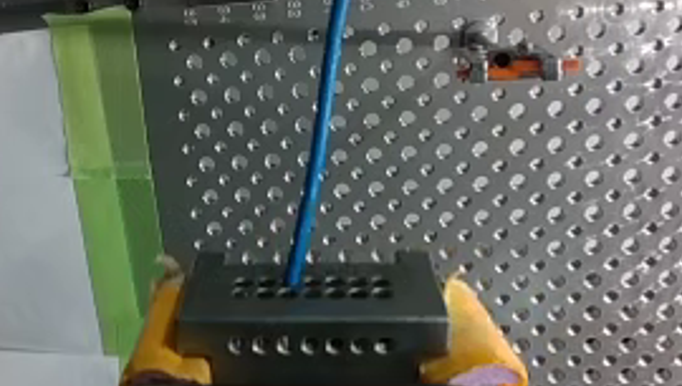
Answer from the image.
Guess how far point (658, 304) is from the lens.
44.8 centimeters.
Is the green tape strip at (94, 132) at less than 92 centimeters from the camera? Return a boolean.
true
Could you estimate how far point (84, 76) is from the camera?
That's 44.1 centimeters.
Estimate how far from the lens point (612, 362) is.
I'd say 46.3 centimeters.
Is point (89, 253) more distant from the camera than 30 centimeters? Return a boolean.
true
